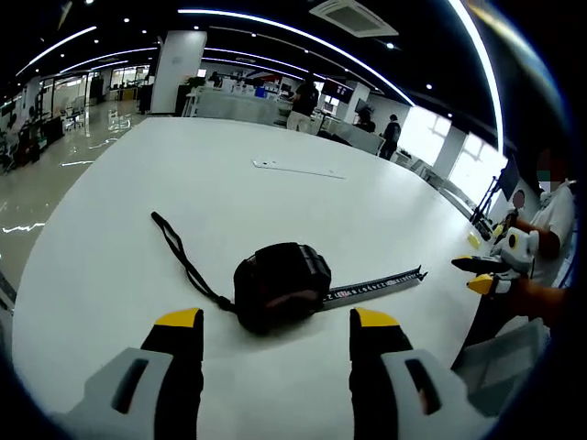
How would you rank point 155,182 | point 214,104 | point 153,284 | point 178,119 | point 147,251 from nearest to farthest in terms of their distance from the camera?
point 153,284 → point 147,251 → point 155,182 → point 178,119 → point 214,104

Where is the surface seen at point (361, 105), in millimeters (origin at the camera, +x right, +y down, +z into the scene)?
(1667, -2581, 3437)

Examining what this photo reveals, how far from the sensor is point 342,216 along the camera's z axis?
38.9 cm

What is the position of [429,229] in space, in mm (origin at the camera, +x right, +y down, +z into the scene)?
(484, 20, 519)

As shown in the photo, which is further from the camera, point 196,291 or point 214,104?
point 214,104

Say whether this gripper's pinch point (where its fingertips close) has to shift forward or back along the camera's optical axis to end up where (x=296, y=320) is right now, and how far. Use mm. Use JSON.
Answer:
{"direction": "forward", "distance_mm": 72}

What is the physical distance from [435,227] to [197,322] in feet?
2.51

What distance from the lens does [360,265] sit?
0.937 feet

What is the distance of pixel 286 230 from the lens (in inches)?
11.87

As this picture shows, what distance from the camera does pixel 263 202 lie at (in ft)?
1.14

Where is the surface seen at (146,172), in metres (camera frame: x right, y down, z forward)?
(-0.287, -0.105, 0.314)

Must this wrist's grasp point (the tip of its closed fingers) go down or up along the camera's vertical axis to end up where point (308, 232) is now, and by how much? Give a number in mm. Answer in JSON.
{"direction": "up", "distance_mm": 44}

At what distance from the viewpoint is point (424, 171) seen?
420.2cm

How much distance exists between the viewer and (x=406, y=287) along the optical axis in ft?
0.89

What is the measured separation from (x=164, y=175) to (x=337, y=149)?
34.39 inches

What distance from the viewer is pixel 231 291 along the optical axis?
7.61 inches

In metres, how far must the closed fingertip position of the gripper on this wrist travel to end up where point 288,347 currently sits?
0.08

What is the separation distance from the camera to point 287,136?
2.855ft

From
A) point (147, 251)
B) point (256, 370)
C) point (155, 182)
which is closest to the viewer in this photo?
point (256, 370)

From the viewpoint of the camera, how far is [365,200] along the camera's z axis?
1.663ft

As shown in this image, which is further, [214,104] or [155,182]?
[214,104]

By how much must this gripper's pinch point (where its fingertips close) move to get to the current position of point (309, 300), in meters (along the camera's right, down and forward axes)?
(0.017, 0.007, 0.042)

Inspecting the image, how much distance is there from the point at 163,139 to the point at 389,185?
87.9cm

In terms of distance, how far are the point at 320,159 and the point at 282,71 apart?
21.965 ft

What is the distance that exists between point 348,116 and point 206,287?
494.2 centimetres

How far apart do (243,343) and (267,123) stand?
107.8cm

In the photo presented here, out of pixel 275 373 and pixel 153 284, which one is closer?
pixel 275 373
